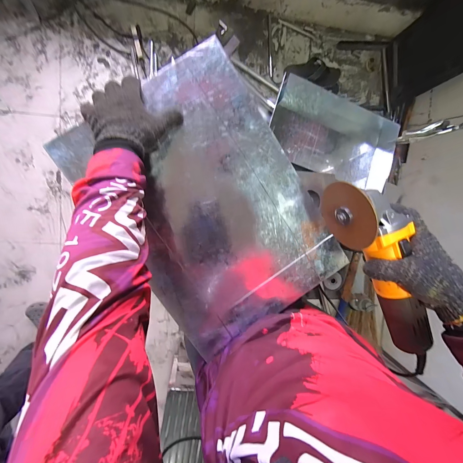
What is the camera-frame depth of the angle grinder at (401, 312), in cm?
35.8
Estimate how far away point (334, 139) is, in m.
0.69
